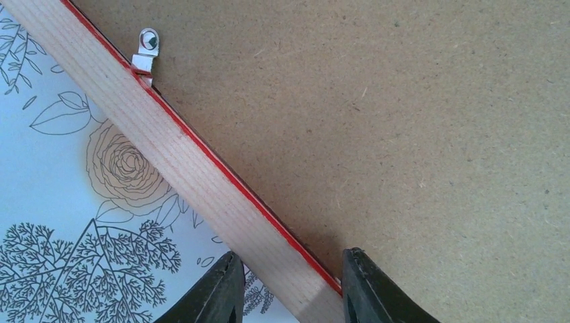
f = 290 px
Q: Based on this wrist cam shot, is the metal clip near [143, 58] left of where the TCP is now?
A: yes
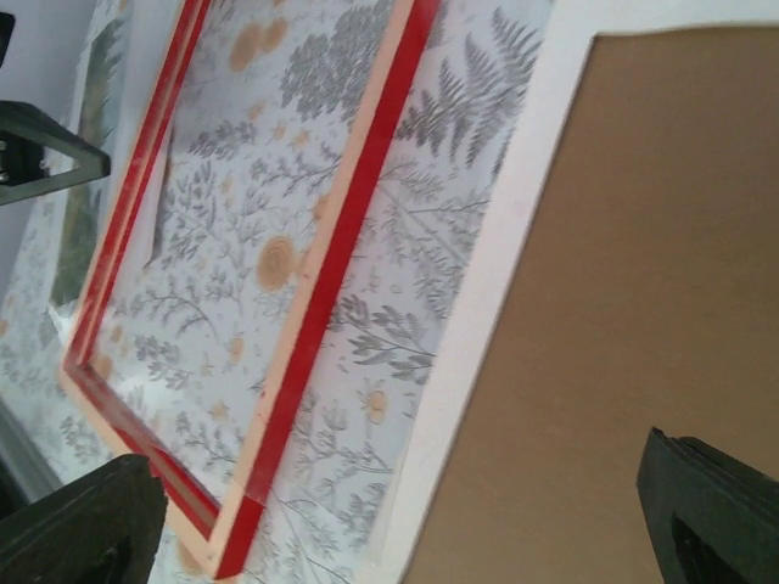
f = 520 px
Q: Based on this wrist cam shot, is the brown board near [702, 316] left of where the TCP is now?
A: no
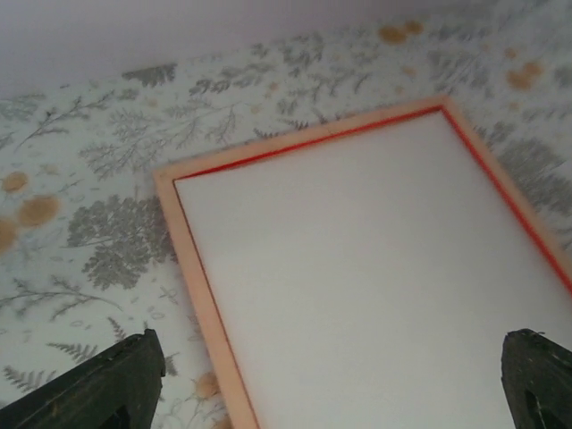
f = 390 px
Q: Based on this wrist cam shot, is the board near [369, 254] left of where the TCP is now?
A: no
